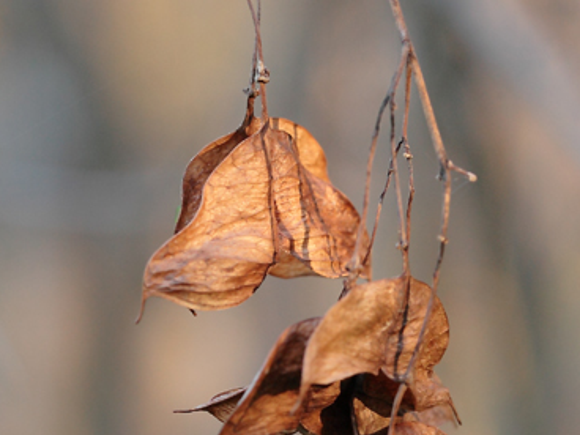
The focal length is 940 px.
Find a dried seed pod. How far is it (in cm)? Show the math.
Position in the image: (252, 219)
Opposite edges: (144, 298), (325, 166)
Size in the image = √((325 − 144)² + (298 − 166)²) = 224 px
Actual size ≈ 2.5 cm
Distance from the camera = focal length × actual size / size in the image = 940 × 2.5 / 224 = 10.5 cm
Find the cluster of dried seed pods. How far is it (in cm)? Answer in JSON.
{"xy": [328, 369], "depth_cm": 9.0}
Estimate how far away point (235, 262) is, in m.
0.100
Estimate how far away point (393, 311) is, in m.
0.094
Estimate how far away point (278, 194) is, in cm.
10.5
